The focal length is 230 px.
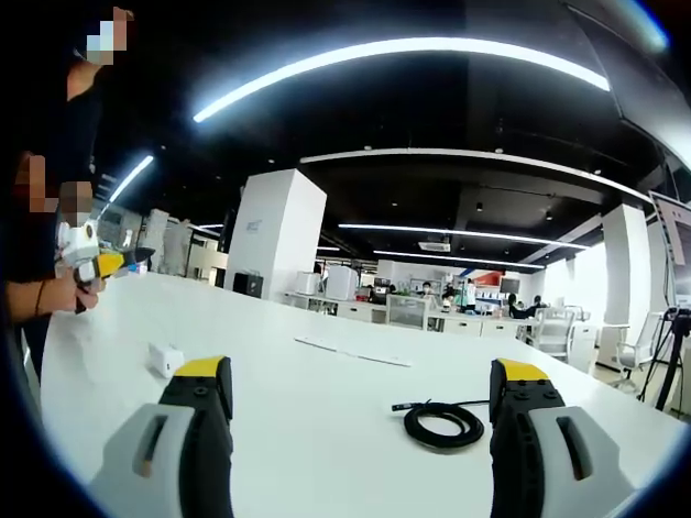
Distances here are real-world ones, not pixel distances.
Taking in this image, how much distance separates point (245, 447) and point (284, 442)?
0.122 feet

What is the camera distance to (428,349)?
63.8 centimetres

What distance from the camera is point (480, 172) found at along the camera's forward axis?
2798 mm

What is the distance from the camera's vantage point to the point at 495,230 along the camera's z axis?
452.1cm

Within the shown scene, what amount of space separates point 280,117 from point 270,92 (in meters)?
0.429

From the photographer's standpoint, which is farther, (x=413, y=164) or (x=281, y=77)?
(x=413, y=164)

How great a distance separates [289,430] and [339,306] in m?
2.410

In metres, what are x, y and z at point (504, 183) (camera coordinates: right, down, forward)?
(2.407, -1.185, 2.817)

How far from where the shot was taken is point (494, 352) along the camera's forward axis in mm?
595

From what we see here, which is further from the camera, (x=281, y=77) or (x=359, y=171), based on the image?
(x=359, y=171)

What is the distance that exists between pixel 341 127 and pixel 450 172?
5.497ft

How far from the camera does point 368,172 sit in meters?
3.449

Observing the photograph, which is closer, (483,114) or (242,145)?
(483,114)

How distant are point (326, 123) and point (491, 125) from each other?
2075mm

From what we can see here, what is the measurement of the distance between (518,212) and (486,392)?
470.7 centimetres

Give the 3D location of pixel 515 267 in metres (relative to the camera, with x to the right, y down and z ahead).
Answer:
(4.648, 0.226, 5.155)

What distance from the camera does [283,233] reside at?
3191 millimetres

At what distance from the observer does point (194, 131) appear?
2.634 meters

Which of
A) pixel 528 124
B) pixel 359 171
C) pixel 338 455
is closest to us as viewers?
pixel 338 455

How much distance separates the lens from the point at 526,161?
6.467 feet

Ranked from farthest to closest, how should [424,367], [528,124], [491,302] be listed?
[491,302] → [528,124] → [424,367]

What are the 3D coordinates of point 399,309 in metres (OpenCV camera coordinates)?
(0.539, 0.505, 2.236)

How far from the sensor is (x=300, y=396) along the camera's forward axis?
0.261 metres
